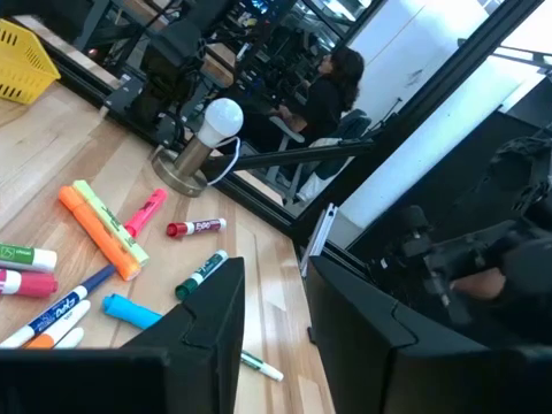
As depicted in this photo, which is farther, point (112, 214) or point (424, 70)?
point (424, 70)

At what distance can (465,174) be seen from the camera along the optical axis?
2781 millimetres

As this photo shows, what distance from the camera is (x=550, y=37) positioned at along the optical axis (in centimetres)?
333.5

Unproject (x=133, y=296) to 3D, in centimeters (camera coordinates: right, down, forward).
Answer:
(-13.7, 8.6, 34.8)

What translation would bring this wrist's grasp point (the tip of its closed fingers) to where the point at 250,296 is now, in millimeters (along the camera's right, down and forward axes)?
(-36, 98, 380)

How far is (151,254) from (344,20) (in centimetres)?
379.6

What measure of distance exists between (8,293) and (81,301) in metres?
0.052

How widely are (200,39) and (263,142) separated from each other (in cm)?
185.0

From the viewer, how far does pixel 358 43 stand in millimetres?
3719

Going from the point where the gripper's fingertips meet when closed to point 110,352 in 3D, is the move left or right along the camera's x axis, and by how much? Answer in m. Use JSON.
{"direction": "left", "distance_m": 0.017}

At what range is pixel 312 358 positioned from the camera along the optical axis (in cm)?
48.6

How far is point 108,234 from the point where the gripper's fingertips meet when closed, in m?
0.305

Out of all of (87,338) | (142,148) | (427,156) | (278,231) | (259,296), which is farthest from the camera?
(427,156)

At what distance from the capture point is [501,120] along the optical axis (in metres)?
2.811

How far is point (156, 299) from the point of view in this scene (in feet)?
1.207

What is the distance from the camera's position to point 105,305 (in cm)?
30.5

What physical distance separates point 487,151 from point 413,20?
1.708 metres

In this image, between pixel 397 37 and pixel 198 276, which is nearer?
pixel 198 276

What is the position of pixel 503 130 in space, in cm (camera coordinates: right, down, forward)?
(157.4, -53.2, 271.8)

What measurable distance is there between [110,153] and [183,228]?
160 millimetres

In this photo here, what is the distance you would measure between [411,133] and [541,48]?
359.9cm

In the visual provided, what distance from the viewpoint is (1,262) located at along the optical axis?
0.262m

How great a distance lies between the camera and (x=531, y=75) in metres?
3.539

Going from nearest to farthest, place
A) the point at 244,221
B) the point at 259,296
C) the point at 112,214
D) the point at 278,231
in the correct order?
the point at 112,214 < the point at 259,296 < the point at 244,221 < the point at 278,231

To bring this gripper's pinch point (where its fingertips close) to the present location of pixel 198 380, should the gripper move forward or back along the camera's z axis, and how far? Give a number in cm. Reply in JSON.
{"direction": "back", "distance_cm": 6.4}

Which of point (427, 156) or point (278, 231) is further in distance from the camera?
point (427, 156)

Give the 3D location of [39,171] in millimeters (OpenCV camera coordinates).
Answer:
(-256, -38, 381)
